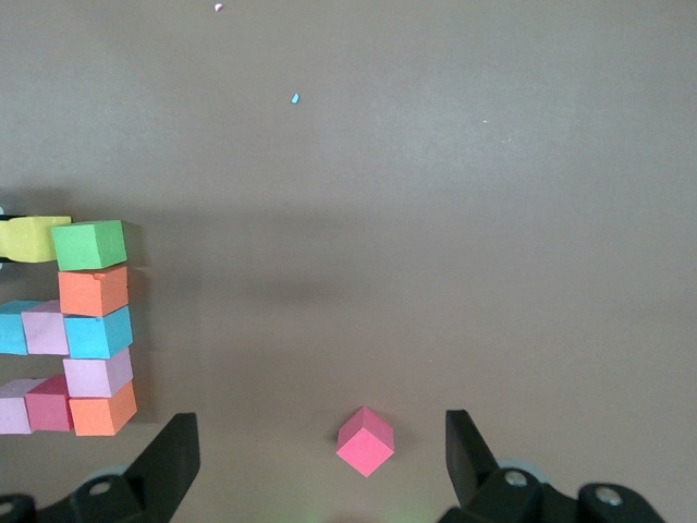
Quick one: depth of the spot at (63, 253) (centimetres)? 55.2
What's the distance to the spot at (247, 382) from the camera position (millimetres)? 650
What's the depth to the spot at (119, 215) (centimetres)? 60.3
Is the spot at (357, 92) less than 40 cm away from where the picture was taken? No.
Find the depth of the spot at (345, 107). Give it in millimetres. 552
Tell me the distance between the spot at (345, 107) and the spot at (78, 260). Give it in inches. 16.0
